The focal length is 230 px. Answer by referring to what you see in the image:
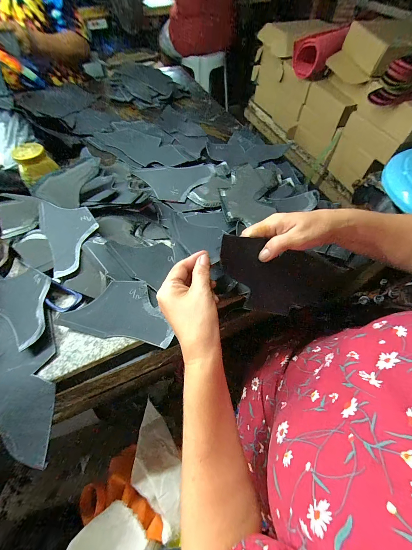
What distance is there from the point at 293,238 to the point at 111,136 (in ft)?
1.980

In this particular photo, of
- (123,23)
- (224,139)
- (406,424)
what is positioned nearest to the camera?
(406,424)

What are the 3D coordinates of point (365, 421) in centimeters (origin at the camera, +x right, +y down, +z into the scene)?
(12.3, 11.2, 17.3)

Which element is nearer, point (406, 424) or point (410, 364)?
point (406, 424)

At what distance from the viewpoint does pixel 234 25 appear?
1.128m

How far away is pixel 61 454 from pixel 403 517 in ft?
1.725

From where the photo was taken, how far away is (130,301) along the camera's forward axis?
0.325 m

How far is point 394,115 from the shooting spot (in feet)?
2.110

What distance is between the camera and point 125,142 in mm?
596

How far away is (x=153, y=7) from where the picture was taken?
5.465ft

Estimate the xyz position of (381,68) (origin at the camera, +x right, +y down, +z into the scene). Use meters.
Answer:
(0.523, -0.614, 0.674)

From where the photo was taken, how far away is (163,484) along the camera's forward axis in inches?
15.63

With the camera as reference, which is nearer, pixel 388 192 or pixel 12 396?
pixel 12 396

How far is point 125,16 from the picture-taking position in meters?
1.463

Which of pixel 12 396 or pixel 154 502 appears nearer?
pixel 12 396

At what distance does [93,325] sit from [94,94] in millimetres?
816

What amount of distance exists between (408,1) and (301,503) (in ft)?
7.489

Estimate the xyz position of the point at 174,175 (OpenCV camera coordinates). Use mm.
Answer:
(-62, -193, 439)

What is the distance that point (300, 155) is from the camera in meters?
1.056

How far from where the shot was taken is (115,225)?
0.396 m

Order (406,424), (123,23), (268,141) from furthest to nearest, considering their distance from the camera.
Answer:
(123,23)
(268,141)
(406,424)

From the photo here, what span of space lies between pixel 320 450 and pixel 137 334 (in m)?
0.234

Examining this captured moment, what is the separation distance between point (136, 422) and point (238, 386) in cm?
25.7
